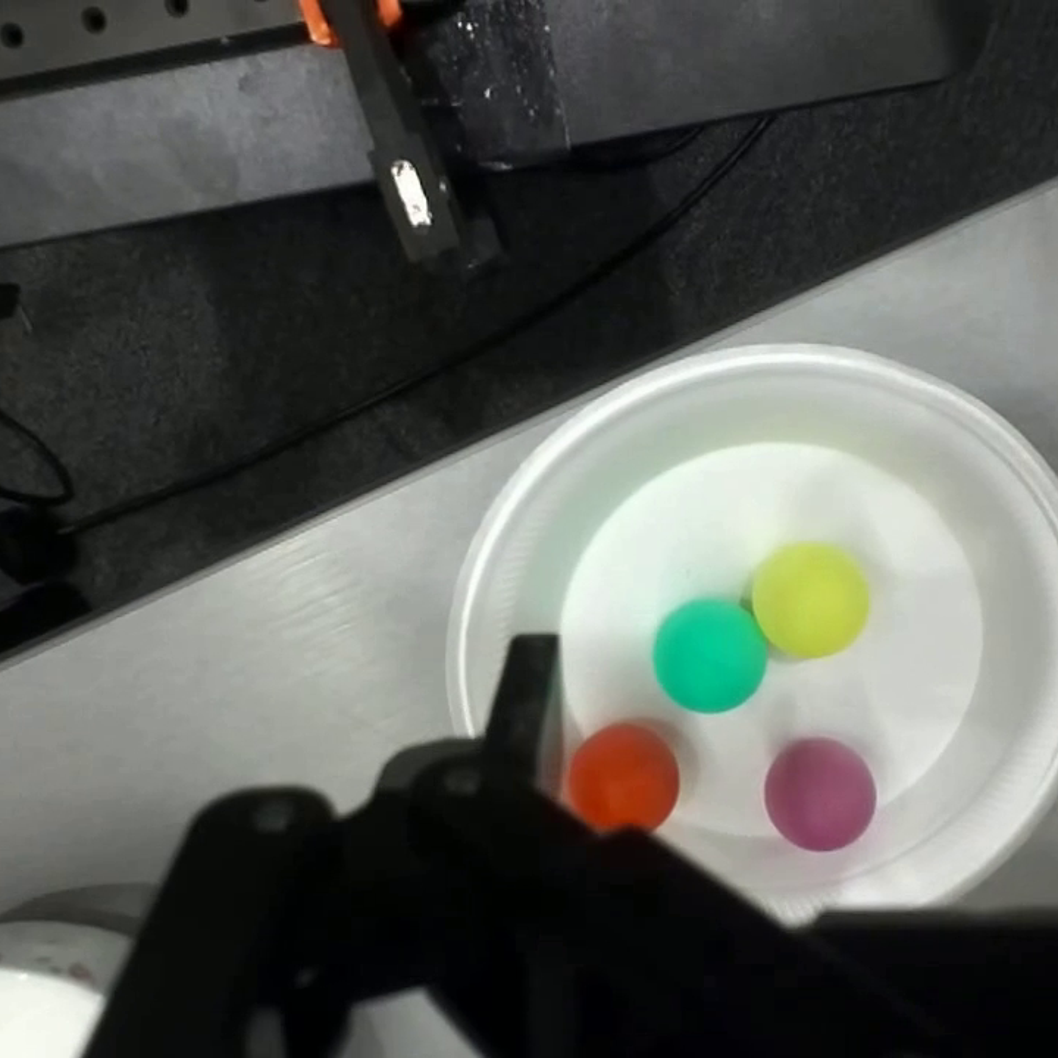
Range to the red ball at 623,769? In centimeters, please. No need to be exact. 37 cm
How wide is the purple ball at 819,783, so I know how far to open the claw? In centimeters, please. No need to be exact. 4 cm
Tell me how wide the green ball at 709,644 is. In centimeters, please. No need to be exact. 4 cm
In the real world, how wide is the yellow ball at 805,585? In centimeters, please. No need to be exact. 4 cm
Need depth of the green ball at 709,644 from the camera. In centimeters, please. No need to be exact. 36 cm
